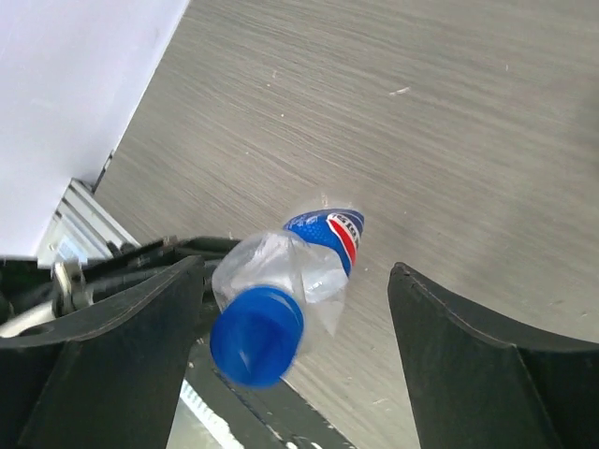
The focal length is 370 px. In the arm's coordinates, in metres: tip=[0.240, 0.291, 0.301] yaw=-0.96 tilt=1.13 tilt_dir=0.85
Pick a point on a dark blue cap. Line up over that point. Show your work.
Dark blue cap: pixel (257, 335)
Going straight down, the gripper lands at: (332, 274)
Offset right in the image ≈ 0.001 m
Offset up in the image ≈ -0.024 m
Image right, in the arm's axes = (cos(yaw), sin(yaw)) = (cos(-0.96), sin(-0.96)) = (0.574, -0.819)
Image up, in the arm's axes = (-sin(yaw), cos(yaw)) = (0.819, 0.574)
Move = offset right × image right + offset up × image up = 0.001 × (0.574, -0.819) + (-0.024) × (0.819, 0.574) = (-0.019, -0.015) m
New position = tip + move = (0.240, 0.291) + (-0.019, -0.015) = (0.221, 0.276) m
Distance to move = √((-0.019)² + (-0.015)²) = 0.024 m
Lined up before moving (within 0.02 m)? 0.024 ≥ 0.02, so no
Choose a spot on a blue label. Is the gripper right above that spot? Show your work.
Blue label: pixel (329, 235)
Going straight down, the gripper lands at: (332, 274)
Offset right in the image ≈ -0.007 m
Offset up in the image ≈ 0.023 m
Image right, in the arm's axes = (cos(yaw), sin(yaw)) = (cos(-0.96), sin(-0.96)) = (0.574, -0.819)
Image up, in the arm's axes = (-sin(yaw), cos(yaw)) = (0.819, 0.574)
Move = offset right × image right + offset up × image up = -0.007 × (0.574, -0.819) + 0.023 × (0.819, 0.574) = (0.015, 0.019) m
New position = tip + move = (0.240, 0.291) + (0.015, 0.019) = (0.255, 0.310) m
Distance to move = √(0.015² + 0.019²) = 0.024 m
Lined up (within 0.02 m)? 0.024 ≥ 0.02, so no
